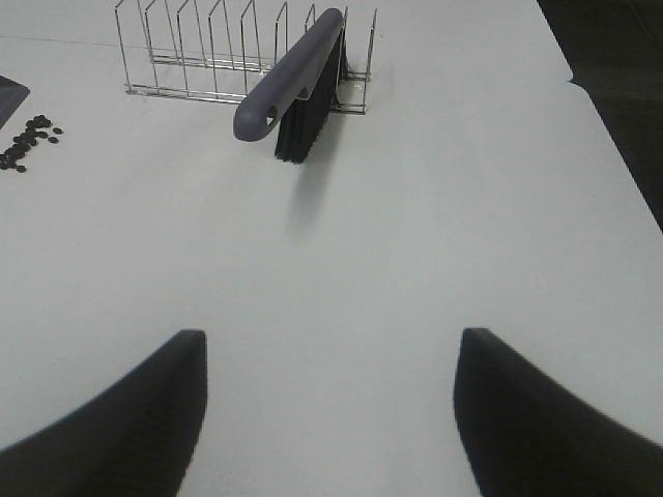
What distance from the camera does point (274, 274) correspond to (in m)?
0.465

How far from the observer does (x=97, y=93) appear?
65.1 cm

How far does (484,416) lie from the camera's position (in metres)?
0.104

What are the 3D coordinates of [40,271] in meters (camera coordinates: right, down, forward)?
(-0.253, 0.036, 0.455)

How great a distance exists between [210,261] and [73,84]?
0.359 meters

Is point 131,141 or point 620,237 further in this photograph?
point 131,141

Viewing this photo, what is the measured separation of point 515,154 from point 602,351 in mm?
260

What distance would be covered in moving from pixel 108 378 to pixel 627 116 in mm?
2285

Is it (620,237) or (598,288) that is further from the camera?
(620,237)

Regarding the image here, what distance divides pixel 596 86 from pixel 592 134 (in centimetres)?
191.7

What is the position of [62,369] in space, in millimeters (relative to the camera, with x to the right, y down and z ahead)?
(-202, 104, 392)

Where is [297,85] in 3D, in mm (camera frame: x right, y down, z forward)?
(-31, -133, 475)

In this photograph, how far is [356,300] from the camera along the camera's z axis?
449 millimetres

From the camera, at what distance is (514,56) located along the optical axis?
773 mm

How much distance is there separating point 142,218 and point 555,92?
0.555 meters

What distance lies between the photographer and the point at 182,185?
0.541 meters

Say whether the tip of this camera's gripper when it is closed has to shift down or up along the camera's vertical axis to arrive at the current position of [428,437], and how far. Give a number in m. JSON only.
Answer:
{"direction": "down", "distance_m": 0.116}

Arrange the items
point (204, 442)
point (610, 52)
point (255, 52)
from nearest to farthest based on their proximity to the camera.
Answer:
point (204, 442) → point (255, 52) → point (610, 52)

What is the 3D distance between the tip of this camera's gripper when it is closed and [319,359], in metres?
0.296

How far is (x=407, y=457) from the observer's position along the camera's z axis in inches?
14.15

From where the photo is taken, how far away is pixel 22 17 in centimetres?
78.2

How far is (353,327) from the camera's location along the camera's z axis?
429mm

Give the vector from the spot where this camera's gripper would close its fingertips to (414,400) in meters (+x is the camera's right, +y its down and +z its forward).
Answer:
(0.062, 0.095, 0.268)

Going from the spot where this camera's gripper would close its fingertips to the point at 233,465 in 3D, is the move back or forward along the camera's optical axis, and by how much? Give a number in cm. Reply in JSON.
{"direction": "forward", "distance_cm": 23.0}

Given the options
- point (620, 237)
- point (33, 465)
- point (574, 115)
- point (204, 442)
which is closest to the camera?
point (33, 465)

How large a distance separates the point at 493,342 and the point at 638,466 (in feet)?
0.138

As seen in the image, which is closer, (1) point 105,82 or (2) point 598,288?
(2) point 598,288
